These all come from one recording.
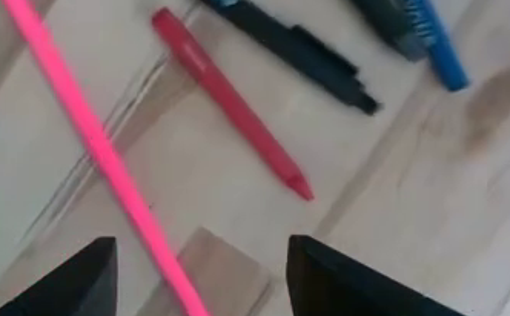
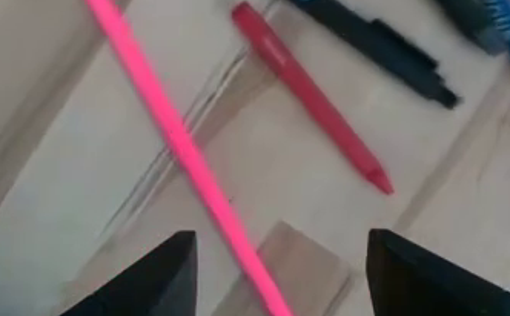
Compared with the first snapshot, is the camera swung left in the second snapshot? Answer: Yes.
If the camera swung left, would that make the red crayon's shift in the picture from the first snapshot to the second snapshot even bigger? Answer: Yes.
